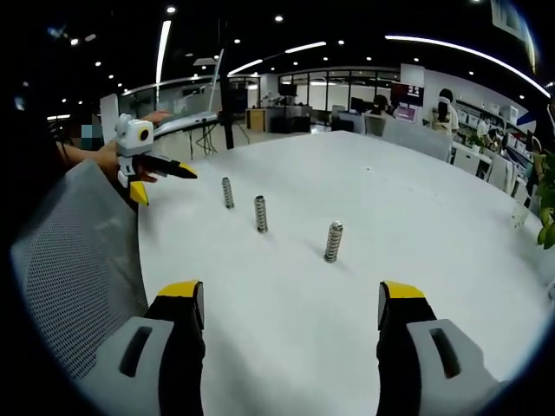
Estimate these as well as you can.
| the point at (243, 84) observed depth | 5.08 m. |
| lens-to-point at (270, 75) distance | 5.07 m. |
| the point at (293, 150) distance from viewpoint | 0.69 m. |
